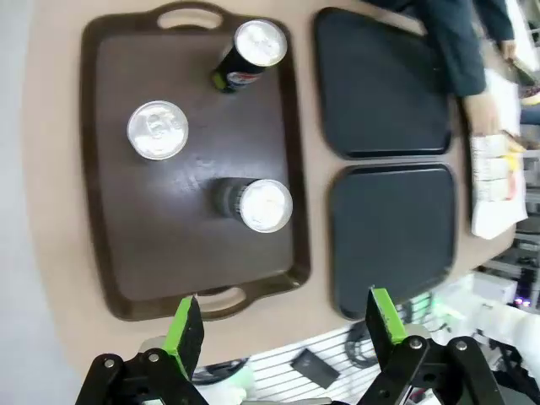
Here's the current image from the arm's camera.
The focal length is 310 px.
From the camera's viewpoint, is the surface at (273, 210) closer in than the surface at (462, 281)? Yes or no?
yes
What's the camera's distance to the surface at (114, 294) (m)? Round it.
0.35 metres
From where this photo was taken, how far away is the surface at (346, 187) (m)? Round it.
0.47 metres
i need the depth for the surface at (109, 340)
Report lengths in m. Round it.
0.36 metres
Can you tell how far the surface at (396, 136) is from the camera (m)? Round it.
0.51 metres
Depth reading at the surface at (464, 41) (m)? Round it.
0.40 metres
